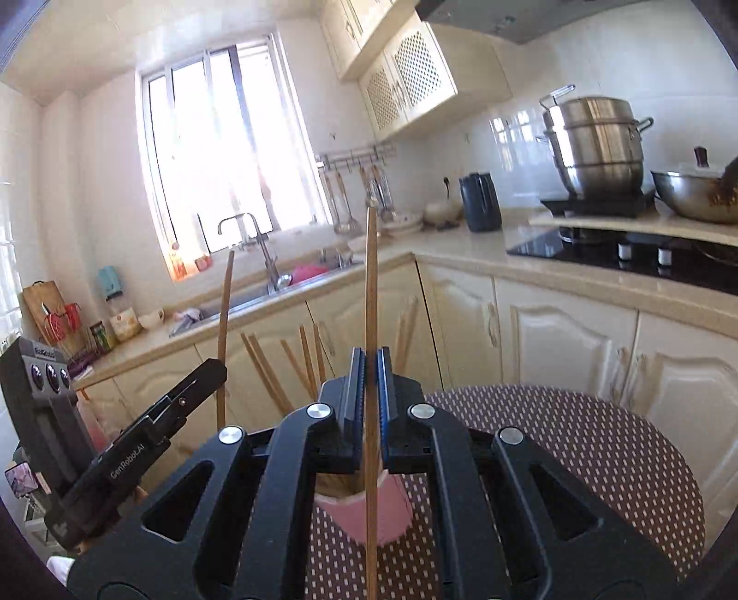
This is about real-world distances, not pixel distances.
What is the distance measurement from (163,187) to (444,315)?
1557 millimetres

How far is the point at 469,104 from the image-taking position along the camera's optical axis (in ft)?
3.111

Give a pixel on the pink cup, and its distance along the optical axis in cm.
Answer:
[393,512], 19.4 cm

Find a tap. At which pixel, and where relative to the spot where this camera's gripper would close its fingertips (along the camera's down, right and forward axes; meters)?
(268, 259), offset (-0.155, -0.469, 1.121)

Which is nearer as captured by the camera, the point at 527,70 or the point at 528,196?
the point at 527,70

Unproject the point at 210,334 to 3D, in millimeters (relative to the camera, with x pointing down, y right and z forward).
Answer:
(164, -532, 828)

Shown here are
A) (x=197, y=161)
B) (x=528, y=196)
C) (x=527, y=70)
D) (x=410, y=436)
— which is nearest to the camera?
(x=410, y=436)

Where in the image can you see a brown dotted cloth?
(577, 453)

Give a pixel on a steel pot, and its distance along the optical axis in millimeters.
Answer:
(595, 143), 436 millimeters

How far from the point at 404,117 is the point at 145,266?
149.3cm

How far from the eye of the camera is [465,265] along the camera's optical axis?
773 millimetres

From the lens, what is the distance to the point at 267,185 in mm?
1415

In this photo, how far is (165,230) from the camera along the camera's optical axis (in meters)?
1.212

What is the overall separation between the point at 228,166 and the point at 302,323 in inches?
40.27

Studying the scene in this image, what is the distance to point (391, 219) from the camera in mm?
1537

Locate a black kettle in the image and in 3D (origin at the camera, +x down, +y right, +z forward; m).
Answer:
(480, 201), at (-0.311, 0.407, 0.967)

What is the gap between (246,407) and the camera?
902 millimetres

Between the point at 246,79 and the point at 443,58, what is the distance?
1184 millimetres

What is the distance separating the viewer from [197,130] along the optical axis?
47.41 inches

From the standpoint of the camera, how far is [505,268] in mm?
623

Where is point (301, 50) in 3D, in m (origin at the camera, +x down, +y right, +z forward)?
(-1.392, -0.406, 1.217)

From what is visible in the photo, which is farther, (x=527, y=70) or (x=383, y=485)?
(x=527, y=70)
